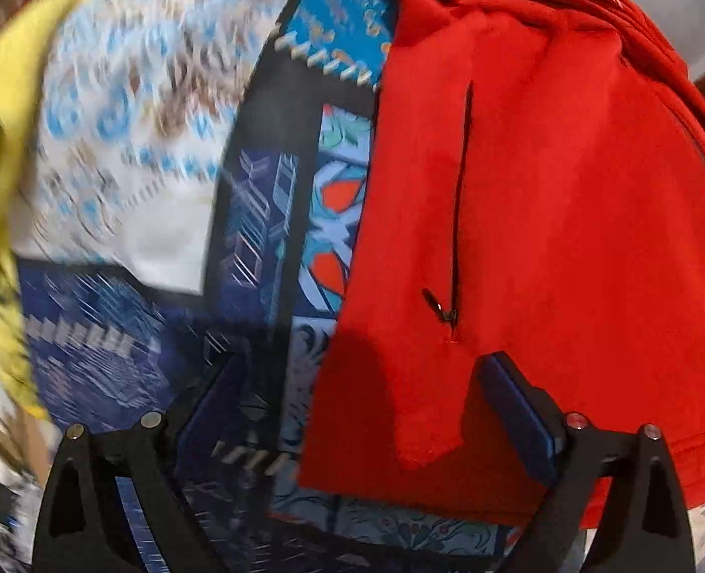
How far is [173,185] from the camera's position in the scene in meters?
0.10

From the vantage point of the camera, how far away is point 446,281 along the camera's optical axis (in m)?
0.12

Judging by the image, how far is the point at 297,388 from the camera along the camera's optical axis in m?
0.12

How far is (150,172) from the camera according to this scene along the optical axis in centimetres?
9.2

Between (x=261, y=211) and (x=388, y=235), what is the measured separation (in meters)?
0.05

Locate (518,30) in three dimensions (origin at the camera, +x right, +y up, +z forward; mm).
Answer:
(113, 174, 132)

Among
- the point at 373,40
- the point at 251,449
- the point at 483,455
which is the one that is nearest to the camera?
the point at 483,455

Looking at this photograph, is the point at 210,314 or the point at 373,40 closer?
the point at 210,314

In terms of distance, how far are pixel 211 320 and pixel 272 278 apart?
2.9 centimetres

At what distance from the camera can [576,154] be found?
0.351ft

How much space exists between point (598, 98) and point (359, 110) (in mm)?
138

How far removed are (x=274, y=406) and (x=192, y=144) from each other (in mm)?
108

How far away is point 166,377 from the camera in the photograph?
0.359 feet

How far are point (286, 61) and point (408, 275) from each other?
0.385 feet

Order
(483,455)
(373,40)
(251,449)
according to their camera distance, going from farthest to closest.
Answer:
(373,40)
(251,449)
(483,455)

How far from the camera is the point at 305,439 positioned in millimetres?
115

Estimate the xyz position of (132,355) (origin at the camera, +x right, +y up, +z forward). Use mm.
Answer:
(-96, -31, 108)

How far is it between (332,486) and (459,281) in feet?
0.32

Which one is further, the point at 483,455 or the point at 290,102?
the point at 290,102

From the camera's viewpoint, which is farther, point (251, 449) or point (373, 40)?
point (373, 40)

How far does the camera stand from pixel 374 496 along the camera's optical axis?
0.328 ft

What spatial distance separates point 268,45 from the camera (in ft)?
0.36

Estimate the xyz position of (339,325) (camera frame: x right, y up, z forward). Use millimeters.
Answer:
(-5, -16, 121)
